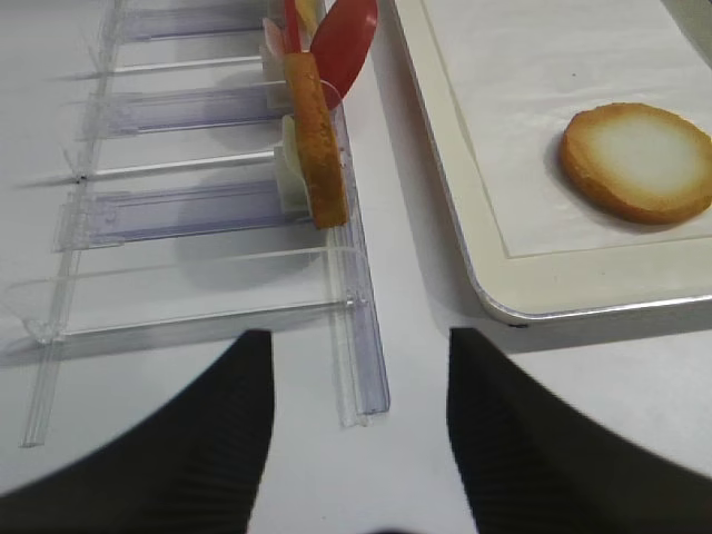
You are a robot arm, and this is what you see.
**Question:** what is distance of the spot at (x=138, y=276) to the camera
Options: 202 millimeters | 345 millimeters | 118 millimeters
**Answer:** 345 millimeters

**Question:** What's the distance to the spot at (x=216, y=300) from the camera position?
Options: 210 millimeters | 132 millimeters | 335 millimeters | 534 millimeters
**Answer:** 335 millimeters

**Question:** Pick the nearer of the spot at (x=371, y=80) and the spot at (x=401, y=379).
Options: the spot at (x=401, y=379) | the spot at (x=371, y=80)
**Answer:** the spot at (x=401, y=379)

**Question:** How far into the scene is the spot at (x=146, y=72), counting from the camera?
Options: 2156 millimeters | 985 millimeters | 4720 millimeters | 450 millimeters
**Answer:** 450 millimeters

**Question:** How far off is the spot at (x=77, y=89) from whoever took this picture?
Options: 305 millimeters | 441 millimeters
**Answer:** 441 millimeters

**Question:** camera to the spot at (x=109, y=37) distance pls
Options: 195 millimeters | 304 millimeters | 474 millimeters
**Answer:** 474 millimeters

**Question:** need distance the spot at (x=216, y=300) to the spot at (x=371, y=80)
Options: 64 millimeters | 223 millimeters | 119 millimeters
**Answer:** 223 millimeters

